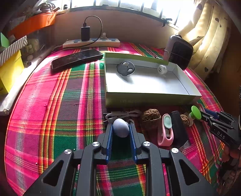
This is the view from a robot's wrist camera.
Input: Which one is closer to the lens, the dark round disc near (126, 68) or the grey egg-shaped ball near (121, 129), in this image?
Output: Depth-wise, of the dark round disc near (126, 68) and the grey egg-shaped ball near (121, 129), the nearer is the grey egg-shaped ball.
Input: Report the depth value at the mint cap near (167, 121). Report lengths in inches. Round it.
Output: Relative to the camera, the mint cap near (167, 121) sits at a depth of 5in.
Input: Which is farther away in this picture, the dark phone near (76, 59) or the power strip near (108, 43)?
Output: As for the dark phone near (76, 59) and the power strip near (108, 43), the farther away is the power strip.
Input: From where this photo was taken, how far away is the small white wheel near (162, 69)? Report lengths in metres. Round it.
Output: The small white wheel near (162, 69) sits 0.23m from the camera.
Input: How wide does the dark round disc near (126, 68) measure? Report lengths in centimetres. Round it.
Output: A gripper closing on the dark round disc near (126, 68) needs an opening of about 4cm.
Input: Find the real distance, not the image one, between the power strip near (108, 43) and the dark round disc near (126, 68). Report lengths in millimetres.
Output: As the crow flies, the power strip near (108, 43) to the dark round disc near (126, 68) is 224mm.
